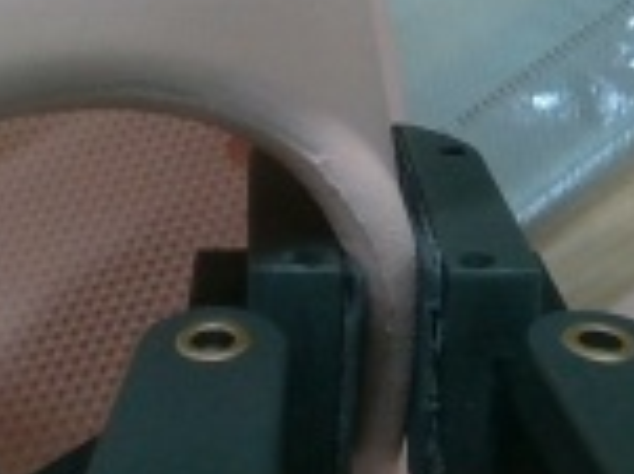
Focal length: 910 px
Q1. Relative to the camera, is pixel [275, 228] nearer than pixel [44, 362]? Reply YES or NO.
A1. YES.

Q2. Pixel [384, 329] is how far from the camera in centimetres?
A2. 9.1 centimeters.

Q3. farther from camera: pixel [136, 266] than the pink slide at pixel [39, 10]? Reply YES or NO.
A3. YES.

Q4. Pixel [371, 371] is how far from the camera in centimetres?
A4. 9.2 centimeters.

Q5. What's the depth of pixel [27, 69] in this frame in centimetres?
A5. 8.4 centimeters.

